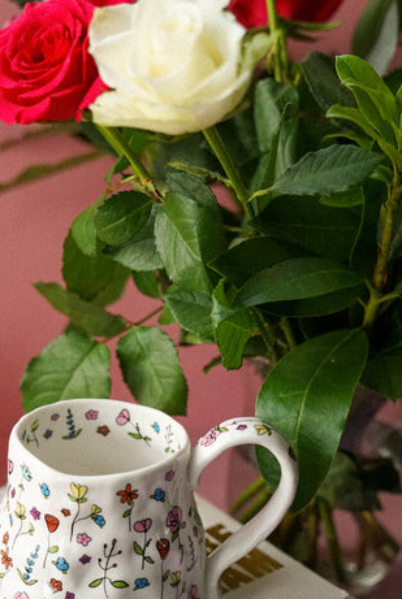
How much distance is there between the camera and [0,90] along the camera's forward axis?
0.60 m

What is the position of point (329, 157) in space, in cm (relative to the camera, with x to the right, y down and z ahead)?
(6, -7, 56)

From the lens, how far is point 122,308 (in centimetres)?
104

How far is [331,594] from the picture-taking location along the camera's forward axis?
0.66 metres

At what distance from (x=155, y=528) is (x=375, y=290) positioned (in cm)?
19

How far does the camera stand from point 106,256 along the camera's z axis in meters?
0.69

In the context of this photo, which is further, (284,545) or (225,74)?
(284,545)

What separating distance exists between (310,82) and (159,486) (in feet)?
0.88

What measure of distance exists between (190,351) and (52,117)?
1.60 feet

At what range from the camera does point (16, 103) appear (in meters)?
0.59

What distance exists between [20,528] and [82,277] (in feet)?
0.71

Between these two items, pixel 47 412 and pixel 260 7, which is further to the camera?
pixel 260 7

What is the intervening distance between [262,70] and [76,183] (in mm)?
243

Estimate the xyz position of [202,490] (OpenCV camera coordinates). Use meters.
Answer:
(0.00, 0.17, 0.97)

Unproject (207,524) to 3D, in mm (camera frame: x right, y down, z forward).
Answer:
(4, 149, 716)

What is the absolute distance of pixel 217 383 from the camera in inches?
41.8

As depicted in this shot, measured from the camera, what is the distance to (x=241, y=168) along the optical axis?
726 millimetres

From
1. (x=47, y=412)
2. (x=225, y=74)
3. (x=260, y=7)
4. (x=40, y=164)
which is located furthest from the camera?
(x=40, y=164)

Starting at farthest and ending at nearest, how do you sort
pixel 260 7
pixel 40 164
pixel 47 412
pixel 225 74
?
1. pixel 40 164
2. pixel 260 7
3. pixel 47 412
4. pixel 225 74

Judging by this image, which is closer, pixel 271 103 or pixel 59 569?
pixel 59 569

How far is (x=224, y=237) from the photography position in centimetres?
61

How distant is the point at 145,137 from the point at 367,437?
0.85ft

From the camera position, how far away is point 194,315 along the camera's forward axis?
0.63 m
